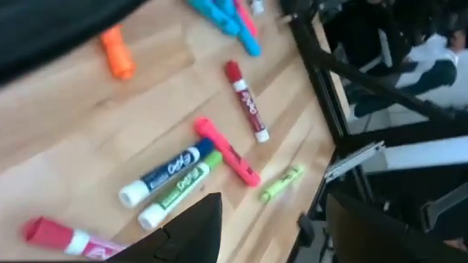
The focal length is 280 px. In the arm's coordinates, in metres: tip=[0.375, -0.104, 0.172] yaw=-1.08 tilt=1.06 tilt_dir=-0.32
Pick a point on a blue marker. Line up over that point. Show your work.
Blue marker: at (135, 192)
Spot straight below the gripper: (81, 225)
Gap right in the image ≈ 0.032 m
Gap up in the image ≈ 0.028 m
Image right, in the arm's axes = (cos(yaw), sin(yaw)) = (cos(-1.08), sin(-1.08)) = (0.471, -0.882)
Image up, in the arm's axes = (-sin(yaw), cos(yaw)) = (0.882, 0.471)
Move = gap right × image right + gap up × image up = 0.032 × (0.471, -0.882) + 0.028 × (0.882, 0.471) = (0.040, -0.015) m
New position = tip + move = (0.375, -0.104) + (0.040, -0.015) = (0.415, -0.119) m
Length of the move = √(0.040² + (-0.015)²) = 0.043 m
Lined up to begin with (within 0.02 m)? 0.043 ≥ 0.02, so no
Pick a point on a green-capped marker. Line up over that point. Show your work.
Green-capped marker: at (151, 216)
Spot straight below the gripper: (81, 225)
Gap right in the image ≈ 0.050 m
Gap up in the image ≈ 0.009 m
Image right, in the arm's axes = (cos(yaw), sin(yaw)) = (cos(-1.08), sin(-1.08)) = (0.471, -0.882)
Image up, in the arm's axes = (-sin(yaw), cos(yaw)) = (0.882, 0.471)
Move = gap right × image right + gap up × image up = 0.050 × (0.471, -0.882) + 0.009 × (0.882, 0.471) = (0.031, -0.040) m
New position = tip + move = (0.375, -0.104) + (0.031, -0.040) = (0.406, -0.144) m
Length of the move = √(0.031² + (-0.040)²) = 0.051 m
Lined up to begin with (within 0.02 m)? 0.051 ≥ 0.02, so no
